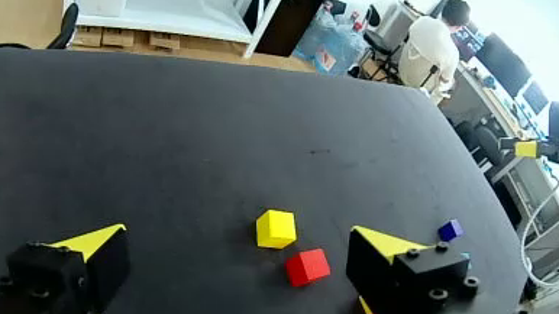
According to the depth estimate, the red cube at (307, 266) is 272 millimeters from the camera.
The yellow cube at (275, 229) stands 29 millimeters high.
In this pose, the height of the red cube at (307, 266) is 29 millimeters.
